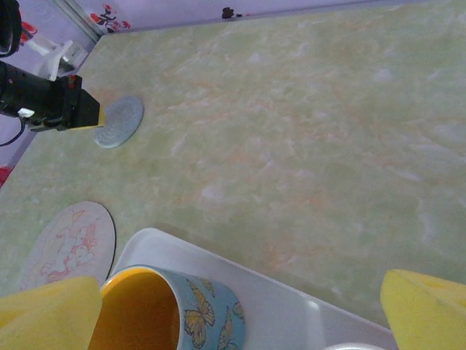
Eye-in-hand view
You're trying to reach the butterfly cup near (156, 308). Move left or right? Left.
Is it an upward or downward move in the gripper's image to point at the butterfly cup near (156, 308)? Down.
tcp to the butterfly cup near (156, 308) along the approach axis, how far About 0.121 m.
